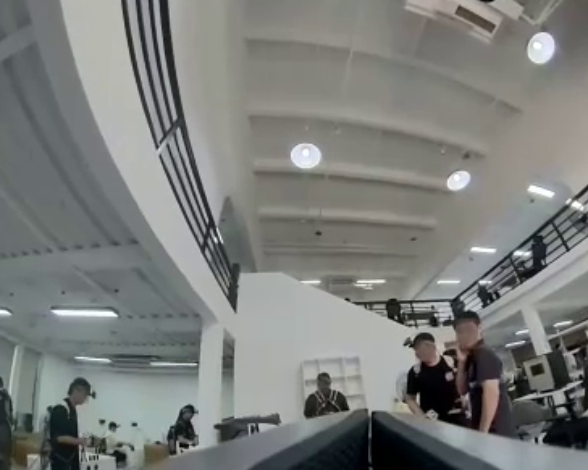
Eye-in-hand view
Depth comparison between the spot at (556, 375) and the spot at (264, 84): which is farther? spot at (264, 84)
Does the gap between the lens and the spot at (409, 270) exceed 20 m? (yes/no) No.
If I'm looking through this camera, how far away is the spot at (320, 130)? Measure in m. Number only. 5.63
